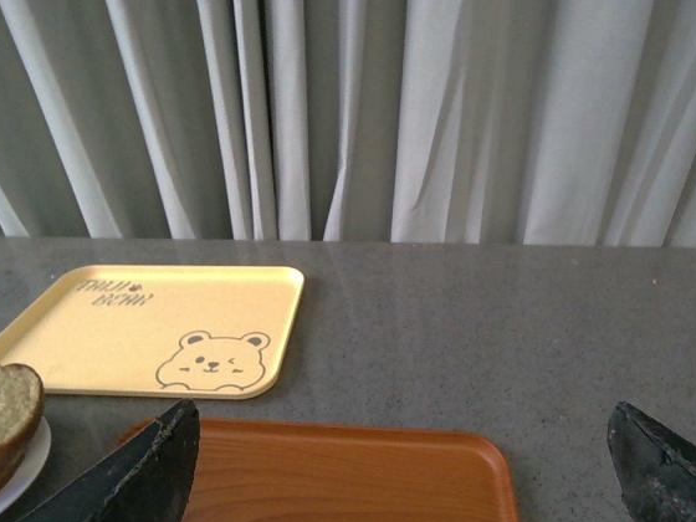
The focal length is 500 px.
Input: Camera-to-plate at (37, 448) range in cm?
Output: 36.9 centimetres
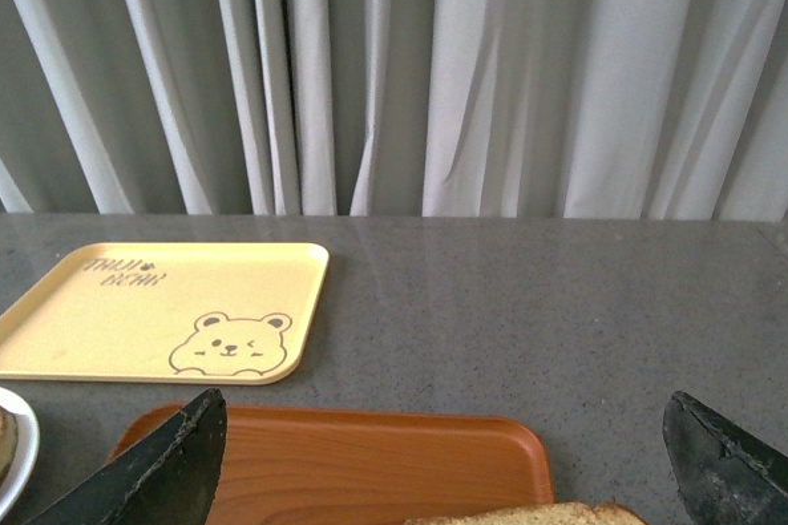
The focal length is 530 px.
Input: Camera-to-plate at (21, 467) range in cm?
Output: 34.0 centimetres
